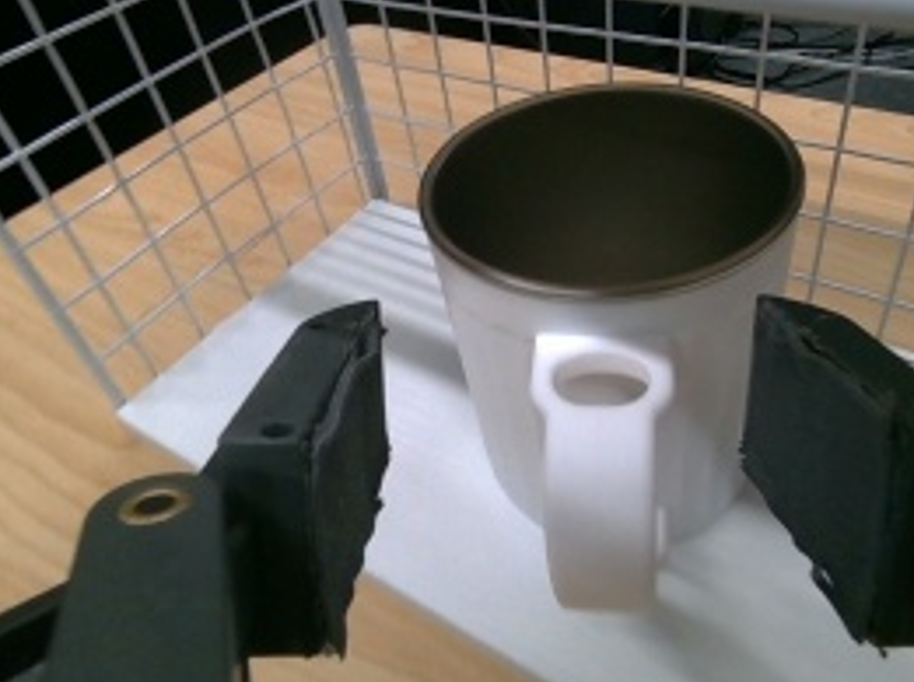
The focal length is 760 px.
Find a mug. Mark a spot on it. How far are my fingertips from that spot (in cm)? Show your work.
Where the fingertips would meet: pixel (563, 344), depth ~ 11.2 cm
Mug: pixel (611, 201), depth ~ 22.2 cm
Ahead = object depth - fingertip depth = 22.2 - 11.2 = 11.0 cm
Right of the fingertips ~ 2.3 cm
Down from the fingertips ~ -3.5 cm
Distance = sqrt(ahead**2 + right**2 + down**2) = sqrt(11.0**2 + 2.3**2 + (-3.5)**2) = 11.8 cm
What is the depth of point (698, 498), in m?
0.20
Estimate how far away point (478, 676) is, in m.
0.21
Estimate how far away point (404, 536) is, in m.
0.23
